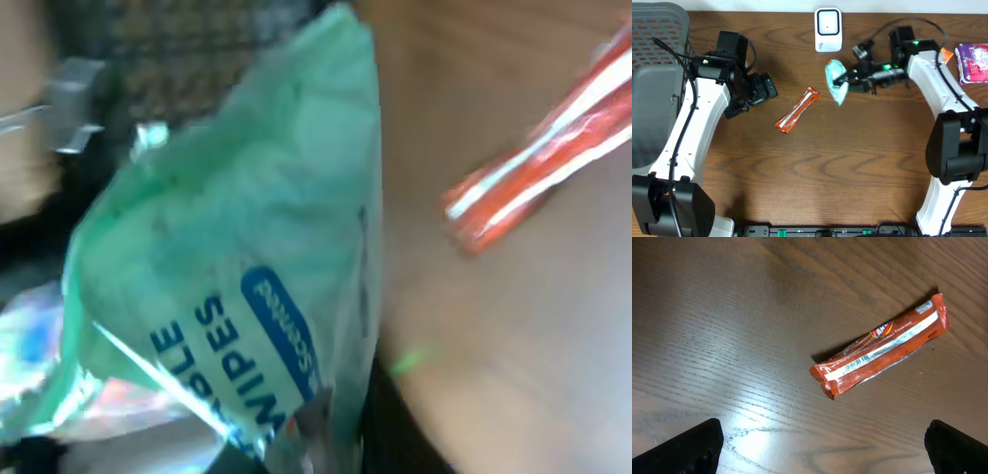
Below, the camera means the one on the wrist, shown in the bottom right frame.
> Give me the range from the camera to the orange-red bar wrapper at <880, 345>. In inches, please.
9.6in
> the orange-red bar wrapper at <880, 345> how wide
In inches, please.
1.8in
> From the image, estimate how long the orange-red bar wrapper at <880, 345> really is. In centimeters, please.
17.1cm
